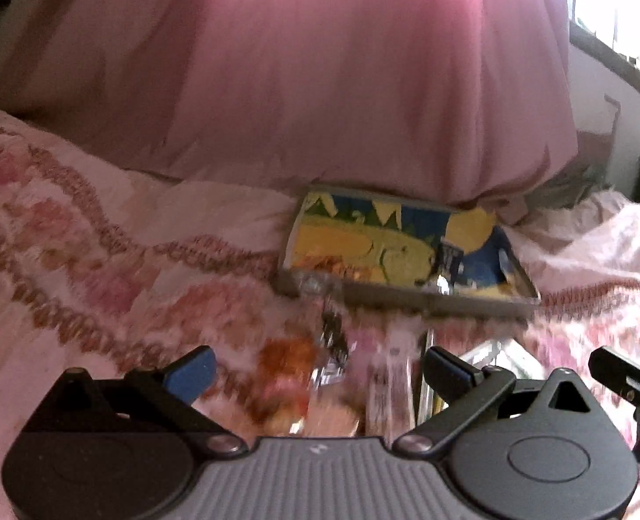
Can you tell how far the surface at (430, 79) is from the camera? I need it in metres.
I'd say 0.542 m.
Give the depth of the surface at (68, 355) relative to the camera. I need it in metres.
Depth: 0.259 m.
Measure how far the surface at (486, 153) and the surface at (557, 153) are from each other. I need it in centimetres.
Close to 17.8 cm.
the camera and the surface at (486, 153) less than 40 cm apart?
No
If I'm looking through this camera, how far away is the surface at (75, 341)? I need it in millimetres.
Depth: 275 mm.
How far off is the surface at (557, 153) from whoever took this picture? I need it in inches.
Around 21.2 in.
